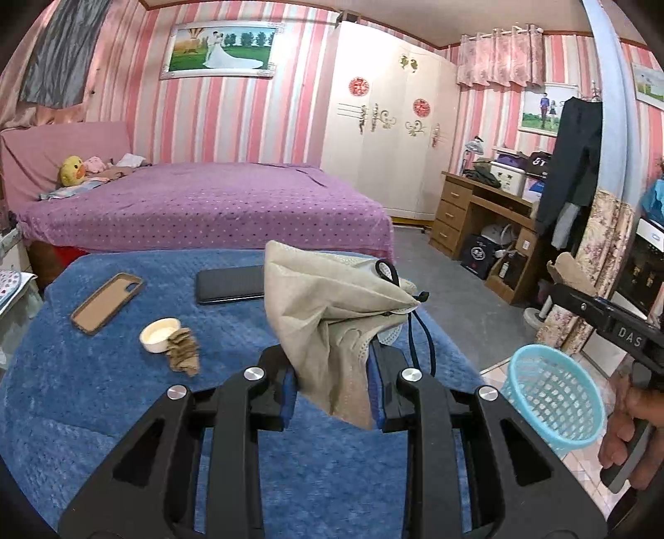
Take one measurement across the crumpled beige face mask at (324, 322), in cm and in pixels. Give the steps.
True size ≈ 5.9 cm
Endpoints: (300, 389), (349, 257)
Apparent size = √((349 - 300)² + (389 - 257)²) = 141 px
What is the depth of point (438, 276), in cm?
176.5
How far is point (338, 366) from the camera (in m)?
0.10
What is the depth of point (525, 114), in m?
1.58
